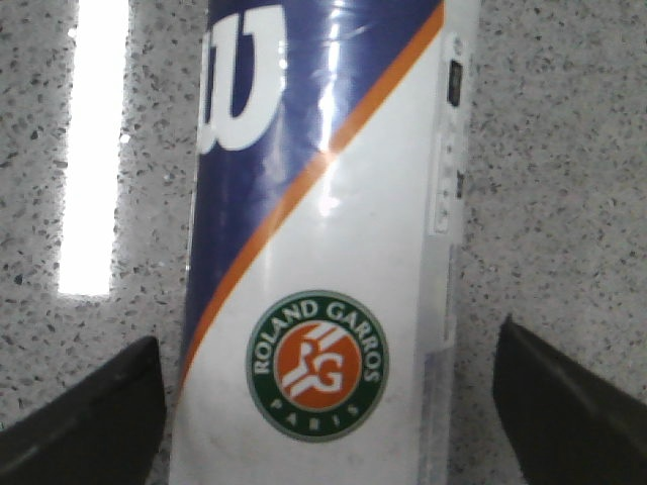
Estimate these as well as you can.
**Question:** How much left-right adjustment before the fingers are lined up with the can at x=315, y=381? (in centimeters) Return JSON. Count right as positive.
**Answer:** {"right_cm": -0.4}

